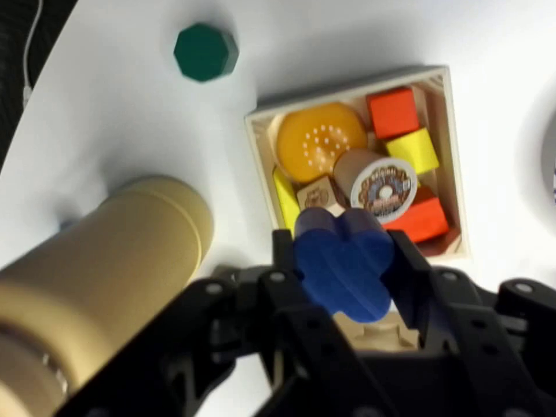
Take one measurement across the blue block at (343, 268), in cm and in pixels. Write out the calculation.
True size ≈ 4.1 cm
Endpoints: (343, 313), (344, 213)
Size in pixels = √((344 − 343)² + (313 − 213)²) = 100 px
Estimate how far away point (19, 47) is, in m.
1.07
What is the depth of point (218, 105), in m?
0.35
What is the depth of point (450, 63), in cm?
31.5
